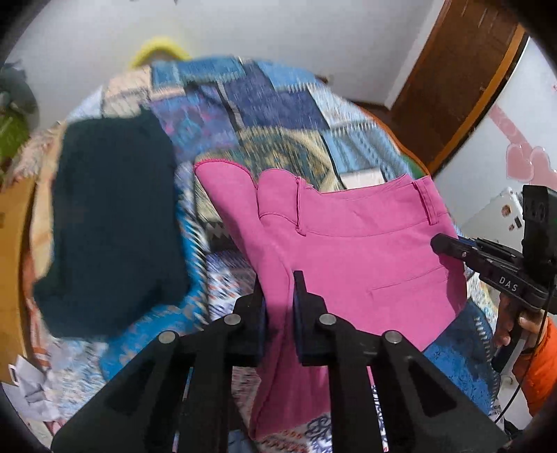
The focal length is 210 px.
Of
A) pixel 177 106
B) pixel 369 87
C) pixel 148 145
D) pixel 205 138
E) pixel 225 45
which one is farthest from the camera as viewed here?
pixel 369 87

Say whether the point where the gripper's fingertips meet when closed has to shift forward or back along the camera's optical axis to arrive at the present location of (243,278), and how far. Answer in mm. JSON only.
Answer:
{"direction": "forward", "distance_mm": 76}

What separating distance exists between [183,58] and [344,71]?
48.98 inches

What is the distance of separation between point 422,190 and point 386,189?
0.139ft

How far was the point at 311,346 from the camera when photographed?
67 millimetres

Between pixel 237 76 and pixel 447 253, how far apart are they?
560 mm

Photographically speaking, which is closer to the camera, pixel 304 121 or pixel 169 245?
pixel 169 245

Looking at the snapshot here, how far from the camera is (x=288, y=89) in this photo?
44.8cm

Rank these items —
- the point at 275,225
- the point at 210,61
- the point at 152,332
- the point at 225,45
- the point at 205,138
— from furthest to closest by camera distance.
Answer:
the point at 225,45 > the point at 210,61 > the point at 205,138 > the point at 152,332 > the point at 275,225

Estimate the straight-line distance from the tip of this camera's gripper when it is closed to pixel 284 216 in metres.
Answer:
0.041

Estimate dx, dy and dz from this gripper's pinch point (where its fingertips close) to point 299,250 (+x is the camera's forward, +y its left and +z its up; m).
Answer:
(0.004, -0.013, 0.019)

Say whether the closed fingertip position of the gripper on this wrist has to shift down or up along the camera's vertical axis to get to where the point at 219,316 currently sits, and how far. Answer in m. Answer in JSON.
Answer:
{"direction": "down", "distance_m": 0.050}

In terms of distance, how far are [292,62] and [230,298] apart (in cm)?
156.7

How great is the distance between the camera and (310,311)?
8.4 centimetres

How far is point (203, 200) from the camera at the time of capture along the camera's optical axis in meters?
0.237

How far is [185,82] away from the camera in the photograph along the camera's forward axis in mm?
399

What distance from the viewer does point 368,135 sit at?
420mm

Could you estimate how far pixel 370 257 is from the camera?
15.7 centimetres

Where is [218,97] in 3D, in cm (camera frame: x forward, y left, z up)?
(40.4, 13.7, 28.5)

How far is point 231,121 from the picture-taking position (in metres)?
0.401

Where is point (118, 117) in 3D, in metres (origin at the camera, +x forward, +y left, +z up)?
(0.239, 0.259, 0.172)

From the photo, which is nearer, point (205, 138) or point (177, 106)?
point (205, 138)

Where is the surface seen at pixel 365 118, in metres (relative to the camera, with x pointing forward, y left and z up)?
(0.438, -0.207, 0.253)

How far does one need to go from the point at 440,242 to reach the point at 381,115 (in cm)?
221.0

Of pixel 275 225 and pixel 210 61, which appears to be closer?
pixel 275 225

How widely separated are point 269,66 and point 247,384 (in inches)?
27.02

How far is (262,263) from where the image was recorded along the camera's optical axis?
115mm
